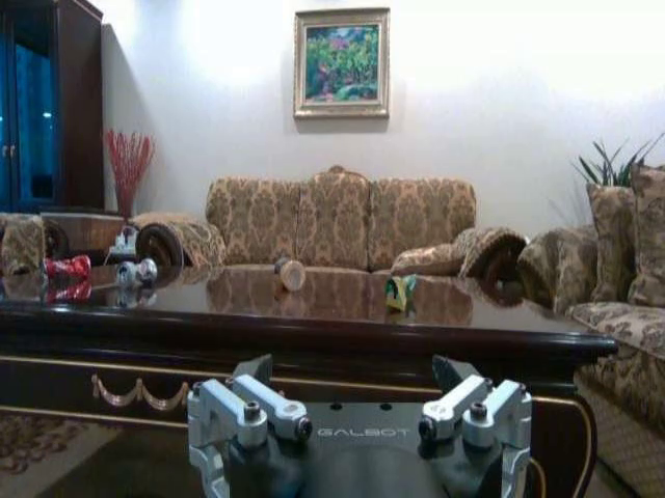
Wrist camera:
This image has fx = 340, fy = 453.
The estimated depth of the red can at (x=65, y=267) from the camera is 1.0 meters.
Compared with pixel (x=469, y=292), pixel (x=224, y=191) is farther from the lens by 1.6 meters.
Taking depth into account, the tabletop at (x=313, y=311) and pixel (x=563, y=111) are 2.6 meters apart.
Of pixel (x=596, y=315) and the tabletop at (x=313, y=311), the lower depth value goes to the tabletop at (x=313, y=311).
In camera coordinates, pixel (x=572, y=114) has a depth of 2.5 meters.
Pixel (x=563, y=111) sits 2.5 meters from the camera.
The red can at (x=65, y=267) and pixel (x=224, y=191) sit about 1.6 meters from each other.
